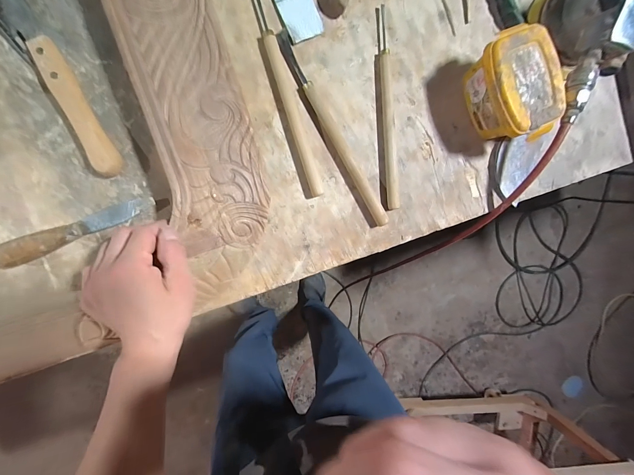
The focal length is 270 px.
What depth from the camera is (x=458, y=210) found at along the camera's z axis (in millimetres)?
364

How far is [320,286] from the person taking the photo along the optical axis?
1.20 metres

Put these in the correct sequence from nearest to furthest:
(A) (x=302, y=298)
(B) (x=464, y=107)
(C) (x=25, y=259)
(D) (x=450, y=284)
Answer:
(C) (x=25, y=259), (B) (x=464, y=107), (A) (x=302, y=298), (D) (x=450, y=284)

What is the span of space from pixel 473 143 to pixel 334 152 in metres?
0.19

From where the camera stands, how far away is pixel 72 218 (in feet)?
0.99

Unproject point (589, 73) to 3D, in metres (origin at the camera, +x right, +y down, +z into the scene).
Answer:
(0.304, -0.183, 0.299)

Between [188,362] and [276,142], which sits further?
[188,362]

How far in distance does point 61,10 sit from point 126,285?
0.30 m

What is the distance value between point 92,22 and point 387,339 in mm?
1414

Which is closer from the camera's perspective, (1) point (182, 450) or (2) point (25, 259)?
(2) point (25, 259)

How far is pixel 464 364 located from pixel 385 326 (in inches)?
20.70

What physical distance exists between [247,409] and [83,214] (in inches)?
17.87

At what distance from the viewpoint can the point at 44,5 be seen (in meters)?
0.28

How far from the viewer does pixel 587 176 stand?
39.0 cm

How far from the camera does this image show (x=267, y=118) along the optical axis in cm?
32.0

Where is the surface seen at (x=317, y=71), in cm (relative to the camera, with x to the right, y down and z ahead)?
(0.0, -20.1, 32.3)

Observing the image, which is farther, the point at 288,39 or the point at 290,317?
the point at 290,317

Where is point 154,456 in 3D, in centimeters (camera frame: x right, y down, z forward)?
(-15.1, 20.3, 24.8)

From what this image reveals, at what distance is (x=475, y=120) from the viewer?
345 mm

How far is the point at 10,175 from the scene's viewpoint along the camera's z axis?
29.0 cm

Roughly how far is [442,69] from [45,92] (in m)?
0.46

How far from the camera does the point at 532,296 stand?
1.43 m

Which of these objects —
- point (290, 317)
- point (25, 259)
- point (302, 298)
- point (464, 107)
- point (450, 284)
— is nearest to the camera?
point (25, 259)
